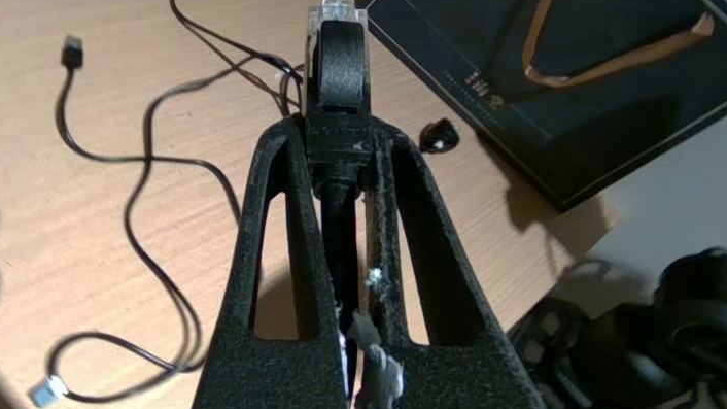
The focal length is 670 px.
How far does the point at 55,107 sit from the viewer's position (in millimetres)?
468

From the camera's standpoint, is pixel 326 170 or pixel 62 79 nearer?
pixel 326 170

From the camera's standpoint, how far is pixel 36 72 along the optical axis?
1.554 ft

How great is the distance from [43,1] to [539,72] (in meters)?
0.48

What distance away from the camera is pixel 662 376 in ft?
1.96

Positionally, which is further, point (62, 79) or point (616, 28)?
point (616, 28)

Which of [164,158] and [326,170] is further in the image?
[164,158]

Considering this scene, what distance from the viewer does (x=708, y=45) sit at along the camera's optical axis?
0.63 meters

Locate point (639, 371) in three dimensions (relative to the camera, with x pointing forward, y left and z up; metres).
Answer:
(0.601, -0.229, -0.139)

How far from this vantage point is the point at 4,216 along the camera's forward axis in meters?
0.41

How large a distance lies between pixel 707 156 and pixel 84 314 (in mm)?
749

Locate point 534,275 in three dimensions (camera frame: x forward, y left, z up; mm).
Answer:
(706, -170, -71)

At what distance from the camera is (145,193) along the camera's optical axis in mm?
477

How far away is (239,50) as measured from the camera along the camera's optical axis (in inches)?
24.11

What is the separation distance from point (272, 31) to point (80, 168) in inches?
10.78

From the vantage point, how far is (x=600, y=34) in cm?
65.9

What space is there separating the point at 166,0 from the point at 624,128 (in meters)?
0.47

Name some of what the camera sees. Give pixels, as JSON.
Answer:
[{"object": "thinner USB cable", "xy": [126, 160]}, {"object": "cable plug", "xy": [335, 53]}]
